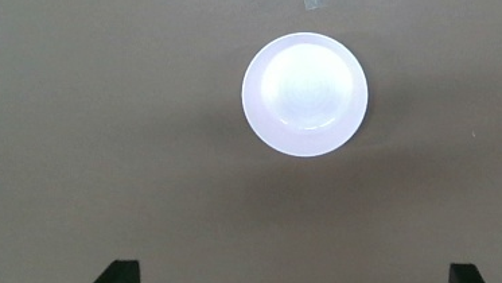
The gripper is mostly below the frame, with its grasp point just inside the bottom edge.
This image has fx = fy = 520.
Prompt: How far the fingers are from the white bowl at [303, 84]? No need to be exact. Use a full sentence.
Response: Measured from the fingertips, the white bowl at [303, 84] is 38cm away.

